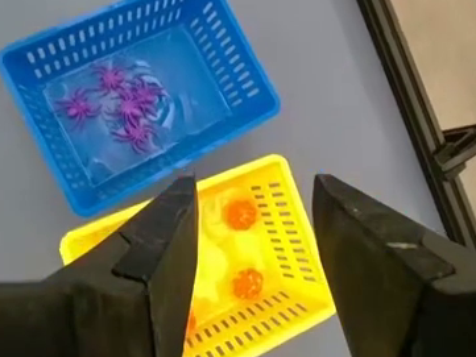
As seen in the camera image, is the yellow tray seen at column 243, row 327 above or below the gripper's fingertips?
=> The yellow tray seen at column 243, row 327 appears below the gripper's fingertips in the camera image.
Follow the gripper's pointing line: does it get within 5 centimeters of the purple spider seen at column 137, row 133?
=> No.
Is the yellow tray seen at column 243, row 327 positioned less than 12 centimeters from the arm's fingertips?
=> No.
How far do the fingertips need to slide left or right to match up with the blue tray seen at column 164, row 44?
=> To be in line with the blue tray seen at column 164, row 44, the fingertips should slide 4.7 centimeters left.
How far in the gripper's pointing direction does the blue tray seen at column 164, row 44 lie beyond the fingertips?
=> Moving straight along its axis, the tool tip reaches the level of the blue tray seen at column 164, row 44 after 24.2 centimeters.
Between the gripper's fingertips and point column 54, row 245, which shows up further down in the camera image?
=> Point column 54, row 245 is further down in the camera image.
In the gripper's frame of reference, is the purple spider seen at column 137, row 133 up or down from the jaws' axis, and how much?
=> The gripper's vertical error to the purple spider seen at column 137, row 133, expressed in its own frame, is 5.9 centimeters down.
